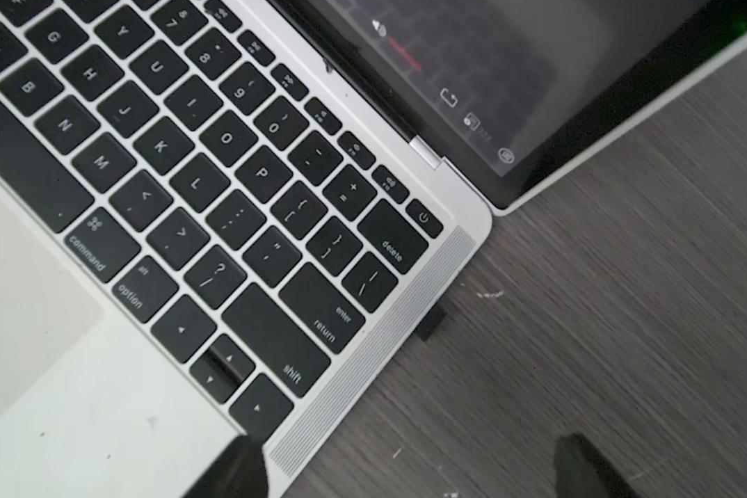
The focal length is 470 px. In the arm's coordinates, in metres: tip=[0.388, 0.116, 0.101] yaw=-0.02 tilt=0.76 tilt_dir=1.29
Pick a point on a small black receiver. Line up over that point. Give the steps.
Small black receiver: at (430, 323)
Where the gripper would land: (366, 397)
Offset right in the image ≈ 0.025 m
Offset up in the image ≈ 0.024 m
Image right, in the arm's axes = (cos(yaw), sin(yaw)) = (cos(-0.02), sin(-0.02)) = (1.000, -0.020)
Image up, in the arm's axes = (-sin(yaw), cos(yaw)) = (0.020, 1.000)
Move = offset right × image right + offset up × image up = 0.025 × (1.000, -0.020) + 0.024 × (0.020, 1.000) = (0.025, 0.024) m
Goal = tip + move = (0.388, 0.116) + (0.025, 0.024) = (0.413, 0.140) m
Length of the move = √(0.025² + 0.024²) = 0.035 m
Lined up before the move (within 0.02 m)? 0.035 ≥ 0.02, so no
